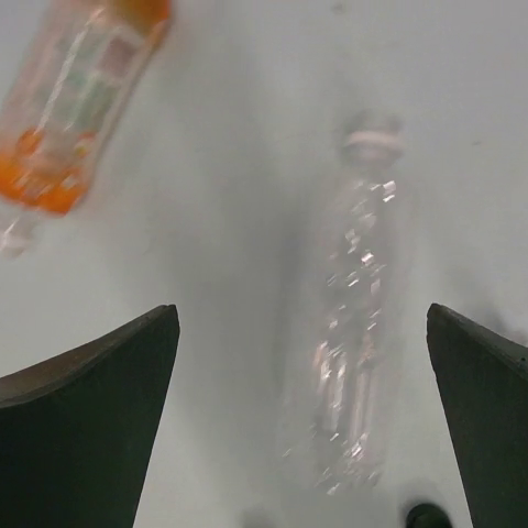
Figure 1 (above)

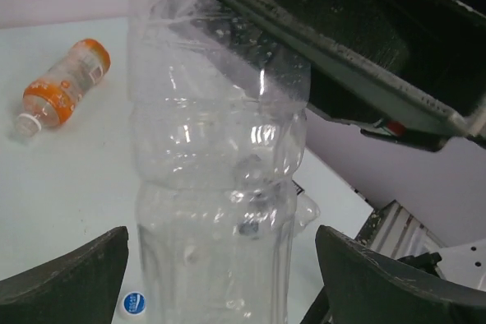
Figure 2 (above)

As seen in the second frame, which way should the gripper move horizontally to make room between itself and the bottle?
Right.
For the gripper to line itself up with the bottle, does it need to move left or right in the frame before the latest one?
Left.
